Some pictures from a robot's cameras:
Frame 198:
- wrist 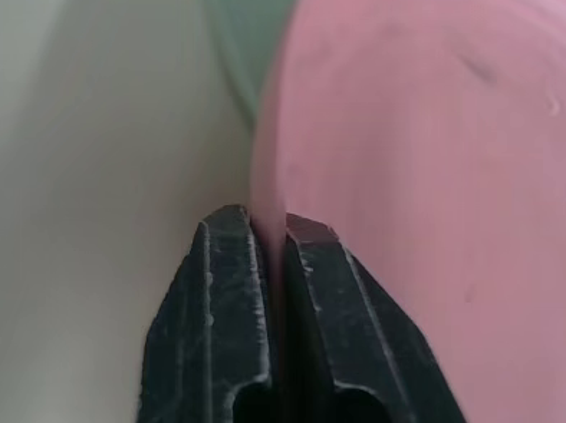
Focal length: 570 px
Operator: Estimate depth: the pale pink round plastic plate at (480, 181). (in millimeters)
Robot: 151 mm
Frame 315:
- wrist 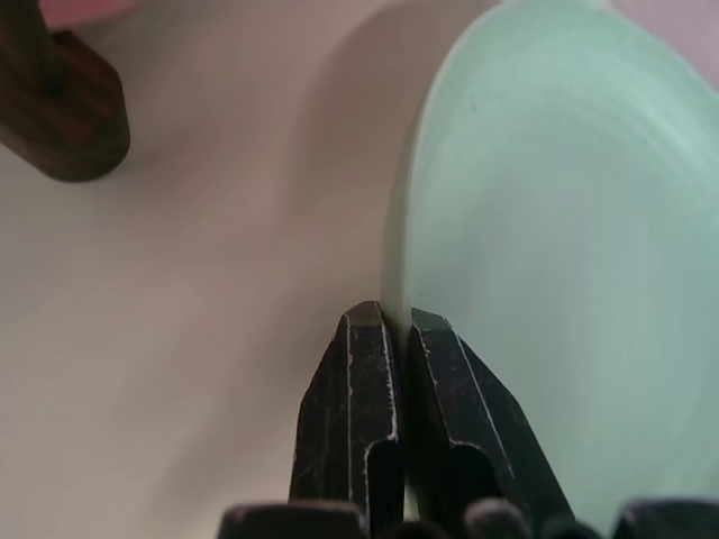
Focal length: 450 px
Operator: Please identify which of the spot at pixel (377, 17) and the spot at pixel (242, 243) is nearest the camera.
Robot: The spot at pixel (242, 243)
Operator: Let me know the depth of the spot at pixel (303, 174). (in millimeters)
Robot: 134 mm
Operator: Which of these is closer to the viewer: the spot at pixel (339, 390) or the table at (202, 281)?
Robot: The spot at pixel (339, 390)
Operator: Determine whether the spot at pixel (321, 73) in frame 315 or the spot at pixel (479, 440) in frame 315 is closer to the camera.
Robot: The spot at pixel (479, 440) in frame 315
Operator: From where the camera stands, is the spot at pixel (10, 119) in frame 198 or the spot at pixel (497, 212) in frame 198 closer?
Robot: The spot at pixel (10, 119) in frame 198
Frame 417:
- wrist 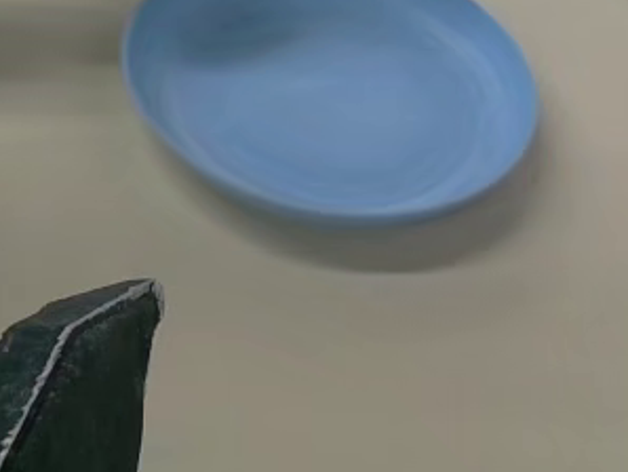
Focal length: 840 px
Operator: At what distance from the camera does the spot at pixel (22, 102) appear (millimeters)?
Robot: 359 mm
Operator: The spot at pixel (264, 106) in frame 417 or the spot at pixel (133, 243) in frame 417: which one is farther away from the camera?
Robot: The spot at pixel (264, 106) in frame 417
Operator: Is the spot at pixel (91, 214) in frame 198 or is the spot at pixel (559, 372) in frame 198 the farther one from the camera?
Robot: The spot at pixel (559, 372) in frame 198
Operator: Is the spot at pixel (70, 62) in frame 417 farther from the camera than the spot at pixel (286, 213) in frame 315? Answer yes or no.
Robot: Yes
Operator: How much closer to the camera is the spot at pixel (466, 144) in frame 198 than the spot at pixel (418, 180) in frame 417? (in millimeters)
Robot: 213 mm
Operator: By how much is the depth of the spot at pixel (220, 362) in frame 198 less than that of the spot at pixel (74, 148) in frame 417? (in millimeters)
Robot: 286 mm
